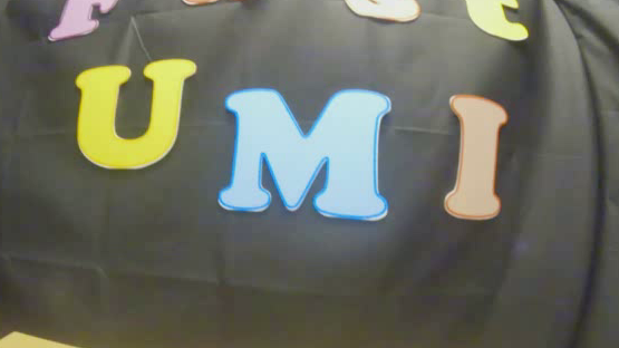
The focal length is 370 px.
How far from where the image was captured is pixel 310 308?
72.5 cm

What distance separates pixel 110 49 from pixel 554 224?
1.28 m

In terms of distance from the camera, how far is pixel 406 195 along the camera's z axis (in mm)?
761

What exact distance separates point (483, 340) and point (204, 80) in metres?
0.98

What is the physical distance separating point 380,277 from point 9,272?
1.00 metres

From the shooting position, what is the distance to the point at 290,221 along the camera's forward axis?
2.497 feet

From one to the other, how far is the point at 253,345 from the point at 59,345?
1.488ft

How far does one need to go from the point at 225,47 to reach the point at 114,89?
31.6 centimetres

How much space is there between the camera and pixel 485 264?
73.6cm

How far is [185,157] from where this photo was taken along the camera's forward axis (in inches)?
31.53

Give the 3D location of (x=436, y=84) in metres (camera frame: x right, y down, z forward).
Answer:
(0.311, -0.263, 0.819)

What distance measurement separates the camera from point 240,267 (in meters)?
0.75

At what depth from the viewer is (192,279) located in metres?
0.74

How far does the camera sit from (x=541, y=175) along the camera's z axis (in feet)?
2.54

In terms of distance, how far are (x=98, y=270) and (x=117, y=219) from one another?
0.16 m

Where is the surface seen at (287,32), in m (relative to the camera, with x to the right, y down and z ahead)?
(-0.041, -0.419, 0.862)

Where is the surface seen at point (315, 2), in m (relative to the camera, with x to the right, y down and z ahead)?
(0.036, -0.541, 0.880)

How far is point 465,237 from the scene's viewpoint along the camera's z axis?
745 millimetres
